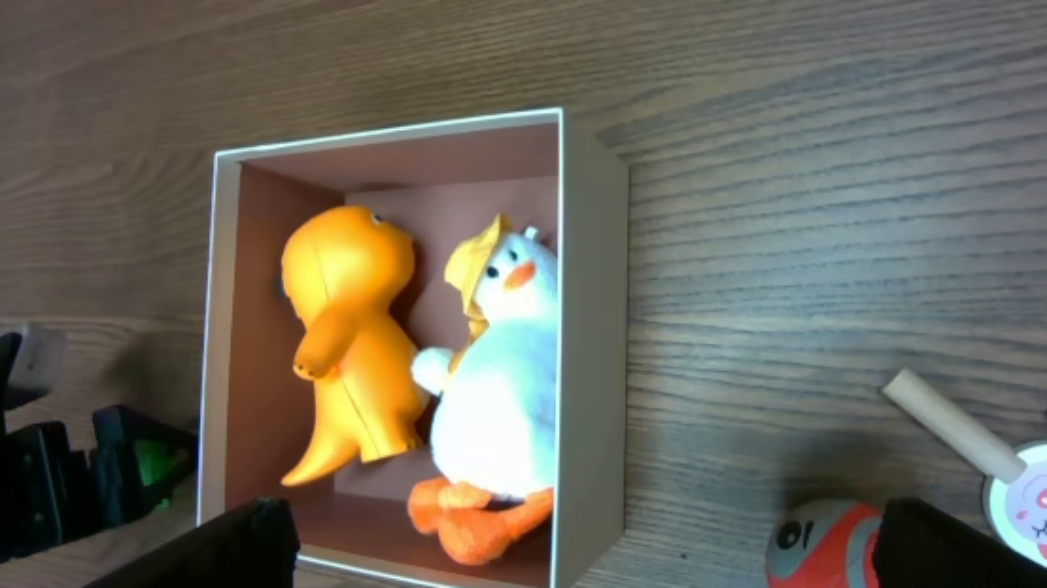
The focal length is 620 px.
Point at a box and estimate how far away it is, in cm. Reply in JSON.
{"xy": [441, 174], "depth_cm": 33.7}
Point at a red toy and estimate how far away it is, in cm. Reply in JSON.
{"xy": [823, 539], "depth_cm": 23.1}
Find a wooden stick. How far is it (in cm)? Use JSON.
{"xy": [936, 413], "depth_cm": 25.1}
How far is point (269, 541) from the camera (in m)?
0.090
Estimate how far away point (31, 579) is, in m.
0.485
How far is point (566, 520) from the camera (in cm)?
23.2
